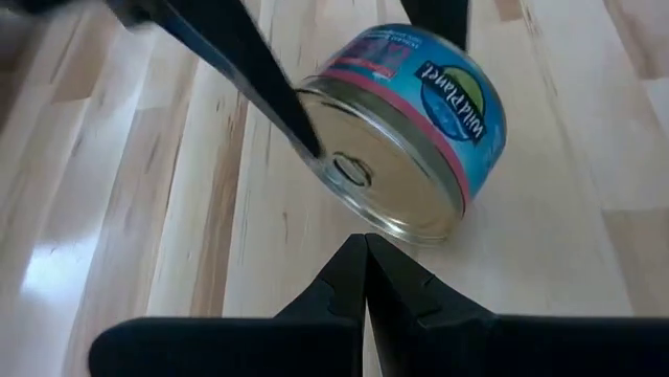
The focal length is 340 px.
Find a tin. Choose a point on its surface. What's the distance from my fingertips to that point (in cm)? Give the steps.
Where the fingertips would meet: at (368, 251), depth ≈ 11.0 cm
Tin: at (400, 98), depth ≈ 10.1 cm
Forward = object depth - fingertip depth = 10.1 - 11.0 = -0.9 cm
Right of the fingertips ≈ 0.9 cm
Down from the fingertips ≈ -4.7 cm
Straight-line distance = √(forward² + right² + down²) = √((-0.9)² + 0.9² + (-4.7)²) = 4.9 cm
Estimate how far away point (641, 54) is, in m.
0.181
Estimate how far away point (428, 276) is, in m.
0.074
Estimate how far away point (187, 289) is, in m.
0.178
